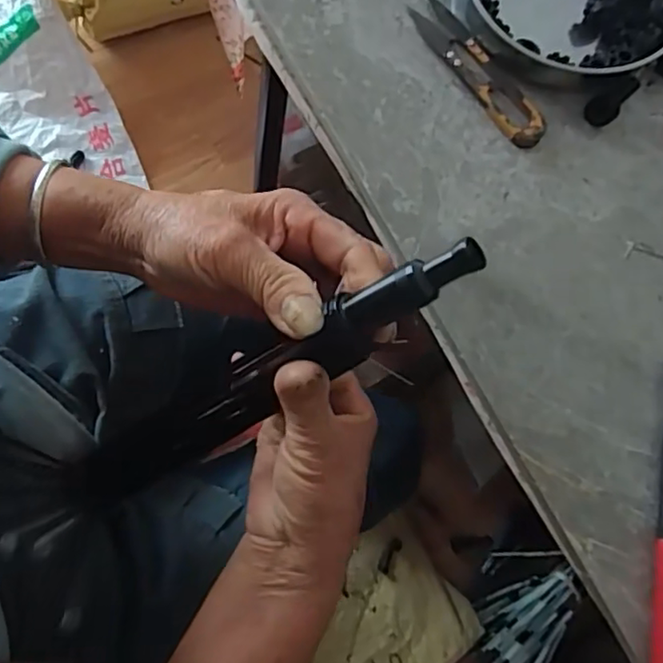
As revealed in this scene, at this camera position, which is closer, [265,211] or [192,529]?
[265,211]

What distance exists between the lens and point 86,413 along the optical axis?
465mm

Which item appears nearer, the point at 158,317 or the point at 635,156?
the point at 635,156

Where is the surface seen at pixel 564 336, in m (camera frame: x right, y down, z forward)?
(0.132, 0.003, 0.379)

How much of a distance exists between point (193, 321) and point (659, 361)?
326 mm

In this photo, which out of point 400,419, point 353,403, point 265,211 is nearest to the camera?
point 265,211

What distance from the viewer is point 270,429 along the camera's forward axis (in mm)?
358

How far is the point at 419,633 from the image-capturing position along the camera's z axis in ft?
3.51

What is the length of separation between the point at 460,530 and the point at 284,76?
931 millimetres

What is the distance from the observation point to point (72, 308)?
1.580 ft

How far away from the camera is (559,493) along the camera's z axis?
35.7cm

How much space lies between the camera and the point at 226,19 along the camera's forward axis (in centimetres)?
52.3

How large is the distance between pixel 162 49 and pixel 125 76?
0.10m

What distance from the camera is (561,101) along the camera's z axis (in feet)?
1.36

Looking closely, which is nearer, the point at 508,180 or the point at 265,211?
the point at 265,211

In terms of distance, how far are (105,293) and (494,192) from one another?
0.994 feet

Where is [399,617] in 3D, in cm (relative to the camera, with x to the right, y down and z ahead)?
(11.0, 48.5, 107.6)

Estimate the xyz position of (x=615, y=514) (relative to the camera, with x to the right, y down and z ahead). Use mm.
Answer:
(152, 99, 360)

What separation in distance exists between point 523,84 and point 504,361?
0.18 metres

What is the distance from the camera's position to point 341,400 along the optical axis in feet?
1.07

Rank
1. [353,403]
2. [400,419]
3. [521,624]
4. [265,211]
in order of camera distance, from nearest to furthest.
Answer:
1. [265,211]
2. [353,403]
3. [400,419]
4. [521,624]

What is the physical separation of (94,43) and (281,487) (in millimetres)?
1240

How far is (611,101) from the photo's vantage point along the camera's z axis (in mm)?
410
